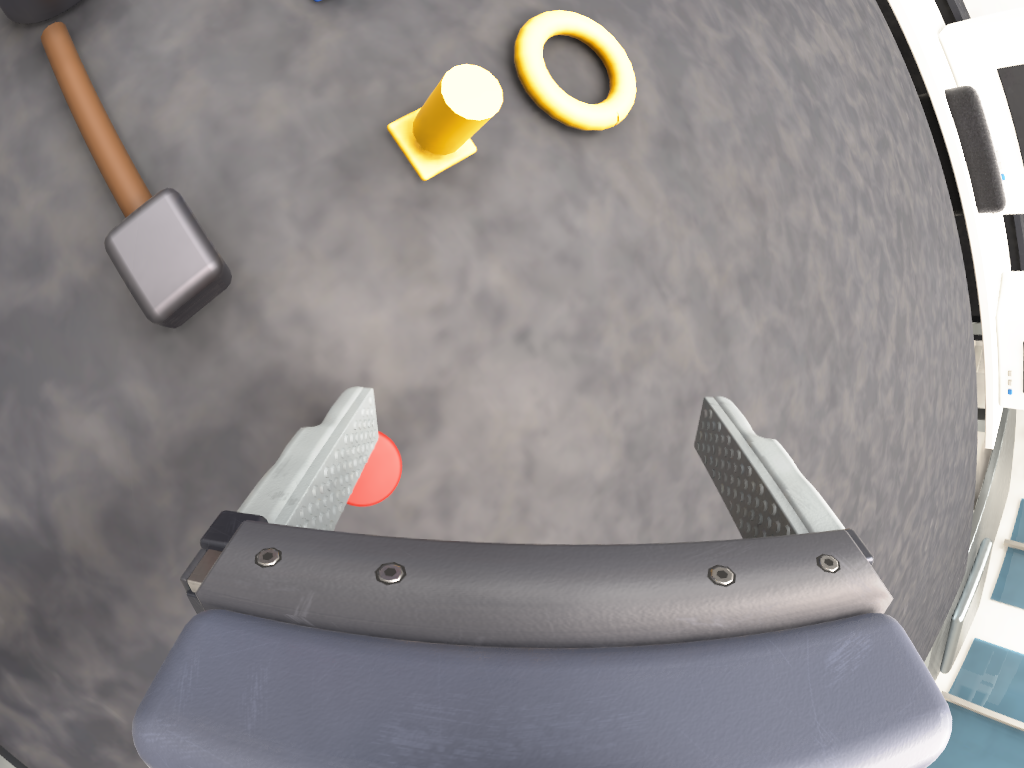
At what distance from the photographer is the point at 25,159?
0.578 ft

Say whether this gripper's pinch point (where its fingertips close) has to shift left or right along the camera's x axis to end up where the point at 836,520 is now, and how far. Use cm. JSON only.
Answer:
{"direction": "right", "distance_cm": 6.7}

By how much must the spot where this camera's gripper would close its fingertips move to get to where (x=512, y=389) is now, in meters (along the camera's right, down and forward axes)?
(-0.009, -0.008, 0.178)

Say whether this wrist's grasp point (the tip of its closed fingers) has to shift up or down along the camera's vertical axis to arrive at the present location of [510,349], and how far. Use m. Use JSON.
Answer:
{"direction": "up", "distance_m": 0.035}

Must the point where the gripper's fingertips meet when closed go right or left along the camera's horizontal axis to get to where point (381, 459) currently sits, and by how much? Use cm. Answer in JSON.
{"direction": "left", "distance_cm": 6.7}

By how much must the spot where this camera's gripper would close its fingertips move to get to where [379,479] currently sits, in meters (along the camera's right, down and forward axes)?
(-0.068, 0.031, 0.046)

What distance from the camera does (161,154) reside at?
22.3 centimetres

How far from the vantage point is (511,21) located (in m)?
0.314

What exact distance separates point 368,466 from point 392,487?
1.5 cm

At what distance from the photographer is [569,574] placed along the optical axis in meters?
0.069

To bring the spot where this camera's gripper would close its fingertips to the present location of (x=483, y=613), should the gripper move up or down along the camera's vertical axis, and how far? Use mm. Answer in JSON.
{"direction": "down", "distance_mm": 20}

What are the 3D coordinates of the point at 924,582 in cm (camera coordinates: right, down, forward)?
(118.9, 57.2, 98.0)

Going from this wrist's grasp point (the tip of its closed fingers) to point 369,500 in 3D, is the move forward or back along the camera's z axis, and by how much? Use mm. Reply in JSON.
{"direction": "forward", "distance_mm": 45}

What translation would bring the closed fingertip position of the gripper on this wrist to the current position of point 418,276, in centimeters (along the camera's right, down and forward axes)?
(-6.9, -8.0, 14.2)

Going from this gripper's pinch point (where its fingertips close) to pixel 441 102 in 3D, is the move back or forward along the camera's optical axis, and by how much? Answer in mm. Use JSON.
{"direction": "forward", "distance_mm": 66}

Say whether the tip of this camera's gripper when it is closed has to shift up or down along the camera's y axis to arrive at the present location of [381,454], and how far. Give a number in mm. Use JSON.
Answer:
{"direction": "down", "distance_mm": 19}

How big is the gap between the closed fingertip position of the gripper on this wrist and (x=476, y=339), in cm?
17.1

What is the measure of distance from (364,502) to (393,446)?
29mm

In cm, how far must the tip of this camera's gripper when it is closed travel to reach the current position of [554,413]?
19.6

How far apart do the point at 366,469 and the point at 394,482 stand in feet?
0.047
